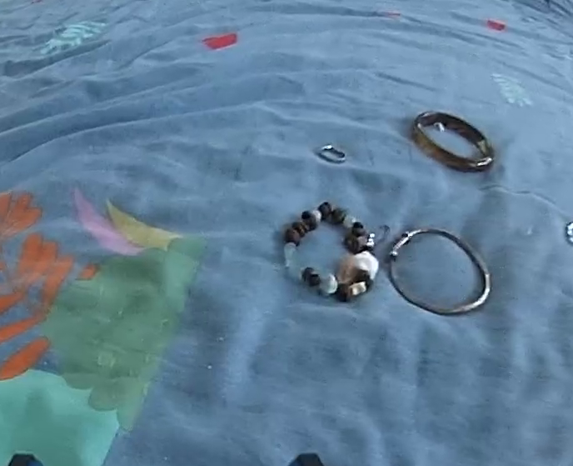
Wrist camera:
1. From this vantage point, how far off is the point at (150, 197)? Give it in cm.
It's roughly 33.0 cm from the lens.
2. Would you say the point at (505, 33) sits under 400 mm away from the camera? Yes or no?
No
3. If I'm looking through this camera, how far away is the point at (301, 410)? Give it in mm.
I'd say 236 mm.
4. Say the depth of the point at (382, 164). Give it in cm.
Looks like 38.7 cm.
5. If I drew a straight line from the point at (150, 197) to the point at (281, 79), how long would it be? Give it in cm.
Just about 20.3 cm.
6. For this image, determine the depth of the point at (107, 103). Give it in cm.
Its depth is about 41.3 cm.
